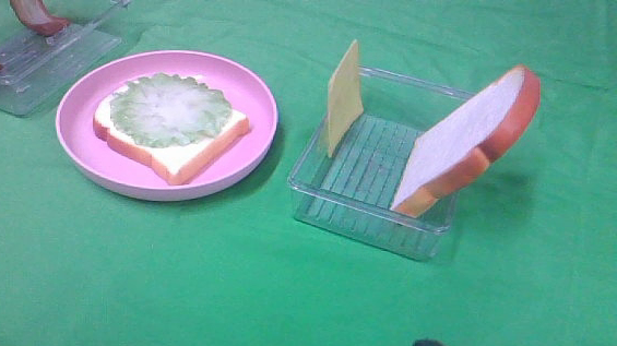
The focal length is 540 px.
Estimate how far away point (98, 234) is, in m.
0.455
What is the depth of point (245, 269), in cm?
43.8
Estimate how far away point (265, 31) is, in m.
0.682
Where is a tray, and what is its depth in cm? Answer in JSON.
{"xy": [339, 195], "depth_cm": 44.0}
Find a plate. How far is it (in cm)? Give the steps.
Location: (110, 169)
Endpoints: (56, 125), (276, 125)
Span in the image = 276 - 56 = 220 px
Physical span ≈ 20.1 cm
Depth = focal length × physical span / span in the image = 540 × 20.1 / 220 = 49.3 cm
